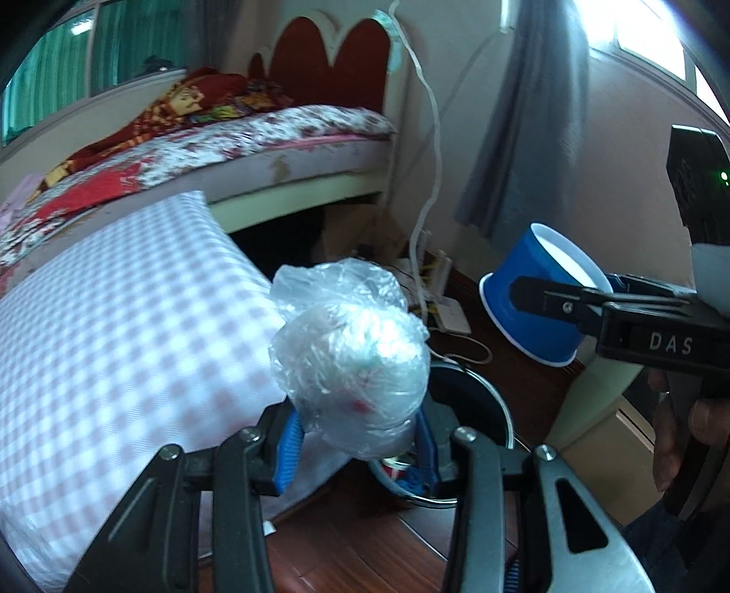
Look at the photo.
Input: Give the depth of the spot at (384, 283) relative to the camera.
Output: 12.0 cm
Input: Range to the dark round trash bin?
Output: 44.5 cm
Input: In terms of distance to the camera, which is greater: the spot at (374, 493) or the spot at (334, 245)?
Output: The spot at (334, 245)
